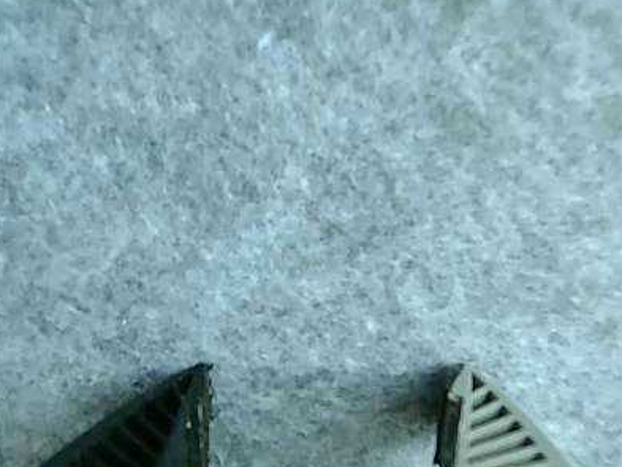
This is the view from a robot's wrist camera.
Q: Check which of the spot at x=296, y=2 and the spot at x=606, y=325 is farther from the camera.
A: the spot at x=606, y=325
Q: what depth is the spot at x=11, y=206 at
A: roughly 13.3 cm
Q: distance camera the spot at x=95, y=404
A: roughly 14.6 cm
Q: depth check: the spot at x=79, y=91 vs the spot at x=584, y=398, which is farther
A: the spot at x=584, y=398
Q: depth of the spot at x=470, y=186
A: roughly 13.8 cm
